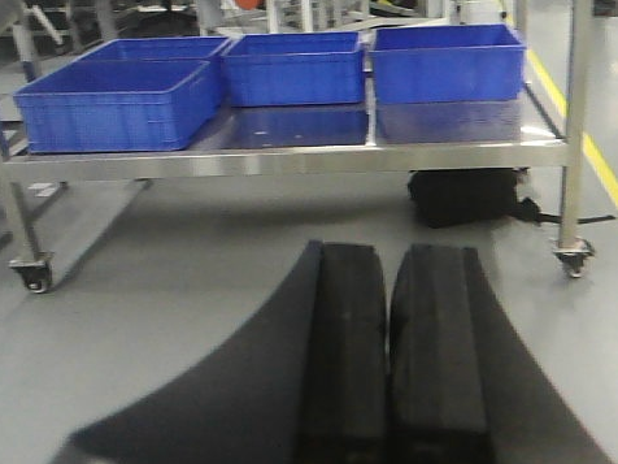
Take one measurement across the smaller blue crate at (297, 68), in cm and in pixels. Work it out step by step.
True span ≈ 42.2 cm
Endpoints: (224, 71), (363, 67)
Span in the image = √((363 − 224)² + (71 − 67)²) = 139 px
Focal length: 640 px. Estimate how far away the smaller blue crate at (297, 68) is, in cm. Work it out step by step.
Depth = focal length × true span / span in the image = 640 × 42.2 / 139 = 194.3 cm
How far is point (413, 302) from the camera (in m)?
0.091
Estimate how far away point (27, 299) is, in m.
1.750
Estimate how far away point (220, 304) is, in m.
1.692
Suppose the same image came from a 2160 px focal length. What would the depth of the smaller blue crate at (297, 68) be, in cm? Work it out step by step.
Depth = focal length × true span / span in the image = 2160 × 42.2 / 139 = 655.8 cm
